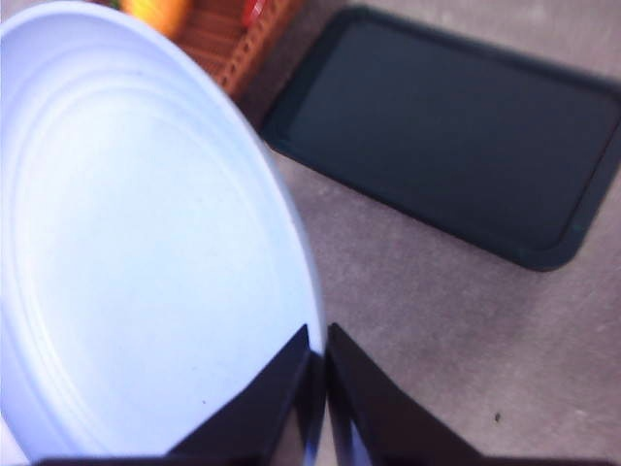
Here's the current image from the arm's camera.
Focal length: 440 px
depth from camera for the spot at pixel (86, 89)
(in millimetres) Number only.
165
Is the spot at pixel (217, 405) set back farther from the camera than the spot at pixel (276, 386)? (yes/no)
yes
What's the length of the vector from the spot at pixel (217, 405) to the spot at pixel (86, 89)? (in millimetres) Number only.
126
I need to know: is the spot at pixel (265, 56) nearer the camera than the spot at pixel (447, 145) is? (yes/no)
no
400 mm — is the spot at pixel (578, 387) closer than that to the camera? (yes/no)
yes
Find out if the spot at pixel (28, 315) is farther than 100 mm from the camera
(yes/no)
yes
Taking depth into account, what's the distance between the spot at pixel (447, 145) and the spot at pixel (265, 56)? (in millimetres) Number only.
187
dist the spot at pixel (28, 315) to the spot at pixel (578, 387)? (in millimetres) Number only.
309
